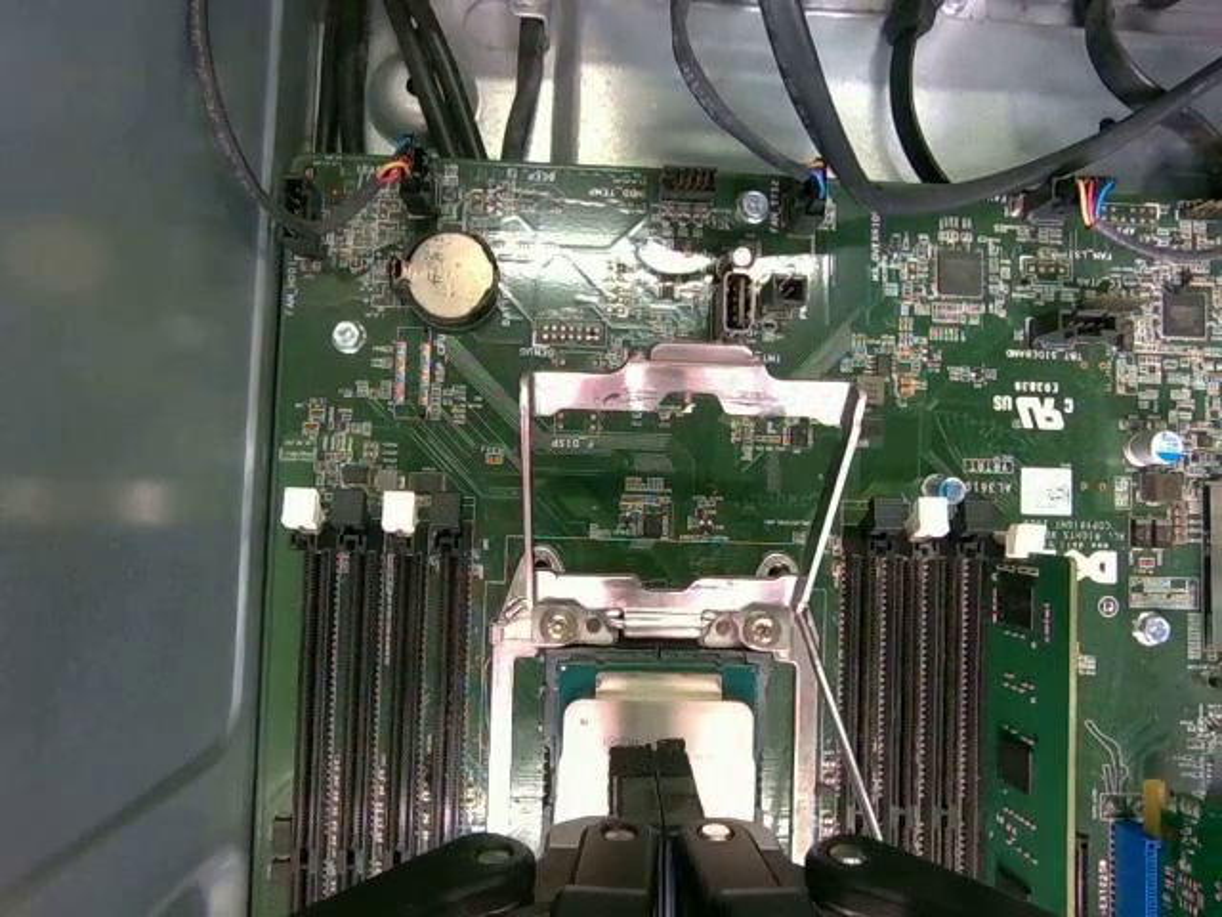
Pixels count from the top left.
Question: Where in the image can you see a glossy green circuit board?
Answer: x=632, y=249

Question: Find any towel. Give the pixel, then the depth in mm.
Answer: I can't spot any towel.

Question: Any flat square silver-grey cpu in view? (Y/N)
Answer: Y.

